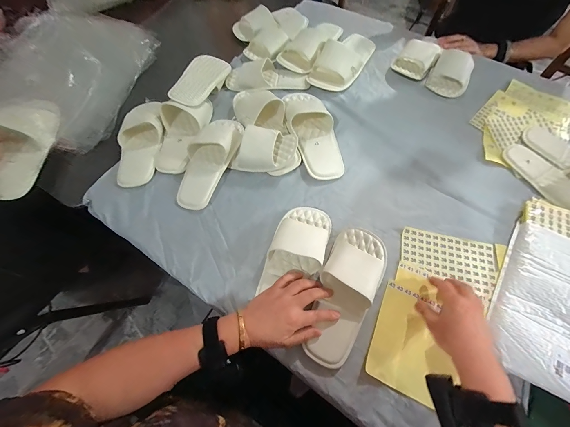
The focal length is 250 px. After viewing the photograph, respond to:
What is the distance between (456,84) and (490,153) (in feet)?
0.689

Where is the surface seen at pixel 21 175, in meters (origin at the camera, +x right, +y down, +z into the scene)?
(-0.583, -0.084, 0.556)

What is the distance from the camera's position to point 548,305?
0.407 m

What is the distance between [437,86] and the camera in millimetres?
652

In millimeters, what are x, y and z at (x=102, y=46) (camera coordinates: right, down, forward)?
(-466, -426, 638)

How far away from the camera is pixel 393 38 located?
0.766 meters

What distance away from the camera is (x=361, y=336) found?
0.407 m

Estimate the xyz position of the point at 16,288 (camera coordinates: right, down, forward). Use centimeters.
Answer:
(-66.8, 18.7, 62.5)

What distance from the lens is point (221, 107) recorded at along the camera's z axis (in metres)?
0.663

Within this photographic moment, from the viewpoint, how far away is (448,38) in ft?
2.393

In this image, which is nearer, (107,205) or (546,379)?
(546,379)

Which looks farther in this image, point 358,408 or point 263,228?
point 263,228

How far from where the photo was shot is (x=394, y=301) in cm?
43.2

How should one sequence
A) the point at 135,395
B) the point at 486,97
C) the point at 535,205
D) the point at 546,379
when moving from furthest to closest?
the point at 486,97
the point at 535,205
the point at 546,379
the point at 135,395

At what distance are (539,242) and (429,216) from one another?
18.5 centimetres

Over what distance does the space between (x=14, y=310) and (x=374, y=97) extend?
1084 mm

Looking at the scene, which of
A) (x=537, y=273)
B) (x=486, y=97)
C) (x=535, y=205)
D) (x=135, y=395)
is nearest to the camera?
(x=135, y=395)

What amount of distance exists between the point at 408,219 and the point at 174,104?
0.570 meters

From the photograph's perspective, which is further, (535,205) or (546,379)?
(535,205)

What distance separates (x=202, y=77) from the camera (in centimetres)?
63.1

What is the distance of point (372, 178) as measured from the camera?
1.761 feet

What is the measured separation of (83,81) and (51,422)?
2.482 feet

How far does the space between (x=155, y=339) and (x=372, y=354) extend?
0.327 metres
